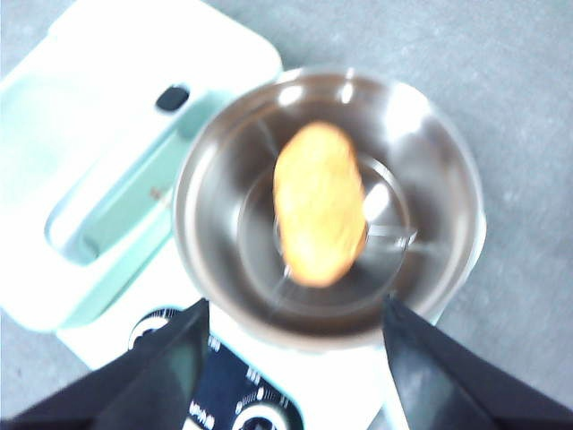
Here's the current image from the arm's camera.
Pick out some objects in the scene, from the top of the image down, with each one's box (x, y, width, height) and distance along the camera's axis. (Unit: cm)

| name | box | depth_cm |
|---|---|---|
| white kitchen scale | [0, 0, 390, 430] | 28.4 |
| stainless steel bowl | [174, 69, 311, 280] | 22.2 |
| orange bread roll | [273, 122, 93, 165] | 20.8 |

